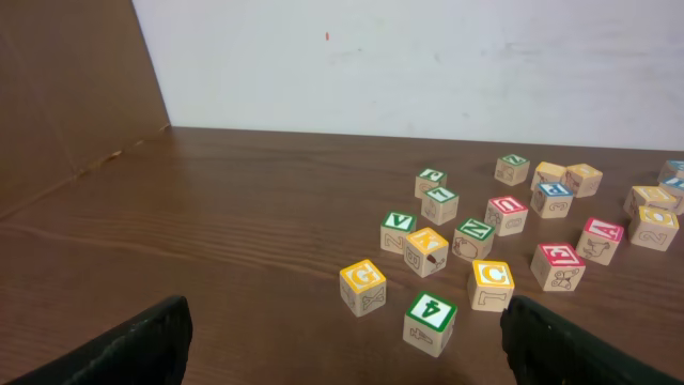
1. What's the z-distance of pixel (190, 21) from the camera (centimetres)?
60.4 centimetres.
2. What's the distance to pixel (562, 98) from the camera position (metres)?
0.528 metres.
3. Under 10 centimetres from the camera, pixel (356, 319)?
No.
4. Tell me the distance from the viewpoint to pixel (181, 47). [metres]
0.632 metres.
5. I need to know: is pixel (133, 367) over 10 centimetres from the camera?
No.
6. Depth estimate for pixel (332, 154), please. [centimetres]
56.8 centimetres.
